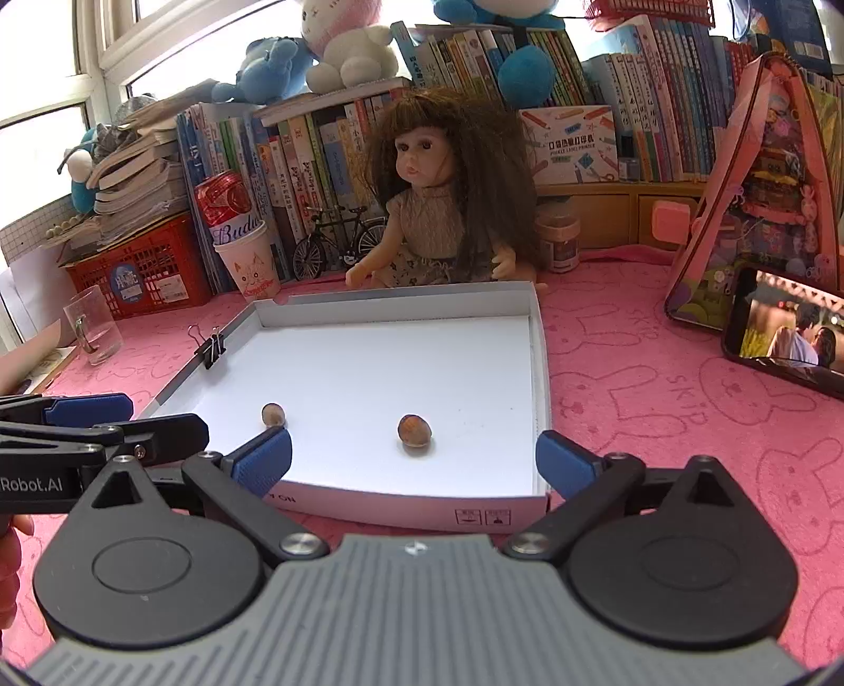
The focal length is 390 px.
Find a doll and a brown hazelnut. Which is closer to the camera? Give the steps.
Doll: at (447, 165), depth ≈ 36.2 cm
Brown hazelnut: at (414, 432), depth ≈ 23.9 cm
Compare the depths: 23.9 < 36.2
Answer: brown hazelnut
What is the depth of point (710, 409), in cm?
21.5
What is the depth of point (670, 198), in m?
0.40
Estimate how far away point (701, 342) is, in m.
0.28
